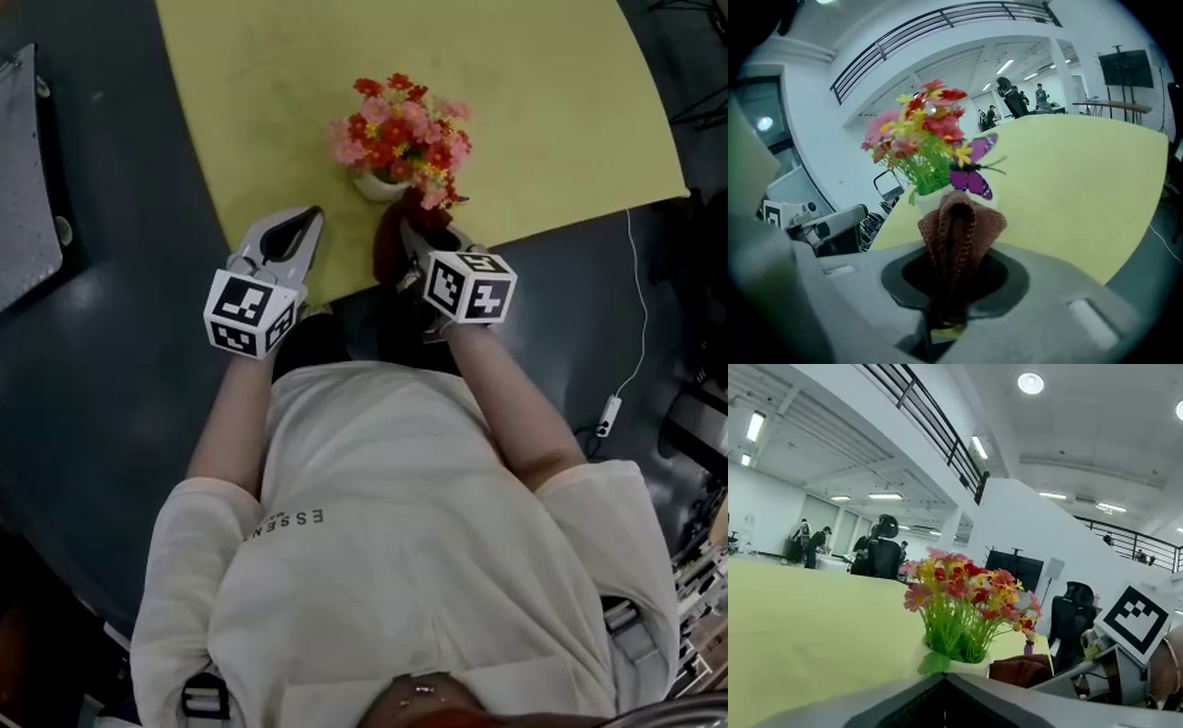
Which one's nearer, the spot at pixel x=893, y=444 or the spot at pixel x=947, y=538?
(A) the spot at pixel x=893, y=444
(B) the spot at pixel x=947, y=538
(A)
Say the depth of the spot at pixel x=943, y=489.
(A) 1.1 meters
(B) 1.9 meters
(C) 6.5 meters
(D) 3.5 meters
(D)
What's the depth to the spot at pixel x=1008, y=531?
(A) 4.5 meters
(B) 8.5 meters
(C) 16.3 meters
(A)
Can you tell me whether the spot at pixel x=1019, y=513 or the spot at pixel x=931, y=473 is closer to the camera?
(A) the spot at pixel x=1019, y=513
(B) the spot at pixel x=931, y=473
(B)
Report the depth value at the spot at pixel x=847, y=453.
(A) 3.2 meters
(B) 2.1 meters
(A)
How far is the spot at pixel x=847, y=453 away from the spot at pixel x=893, y=444?
(A) 5.3 meters
(B) 10.2 meters
(C) 2.8 meters
(D) 1.5 meters
(D)
Tell me the distance between the spot at pixel x=1019, y=513 and the spot at pixel x=1008, y=531.
(A) 0.8 meters
(B) 0.5 meters
(B)
